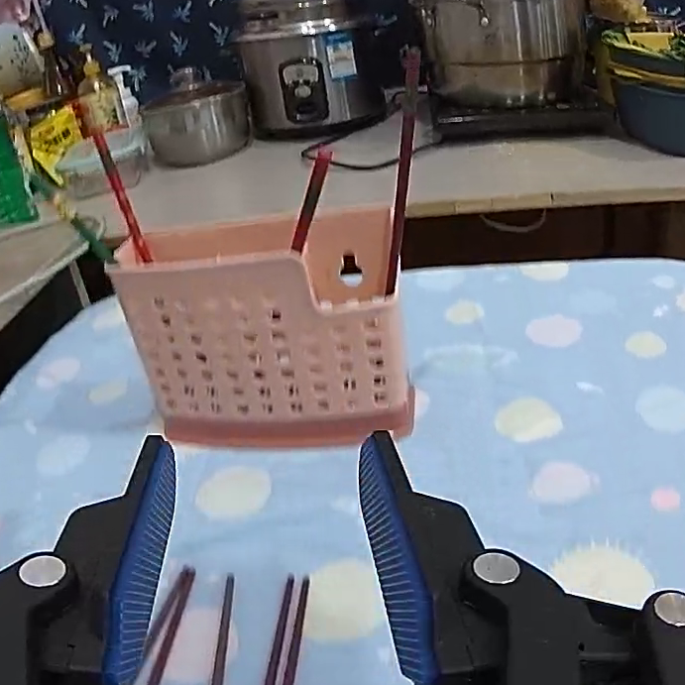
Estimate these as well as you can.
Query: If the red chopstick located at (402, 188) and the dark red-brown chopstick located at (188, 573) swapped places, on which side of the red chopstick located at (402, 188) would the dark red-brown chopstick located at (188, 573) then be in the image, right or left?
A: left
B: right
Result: B
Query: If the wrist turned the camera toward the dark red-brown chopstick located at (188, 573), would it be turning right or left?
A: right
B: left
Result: B
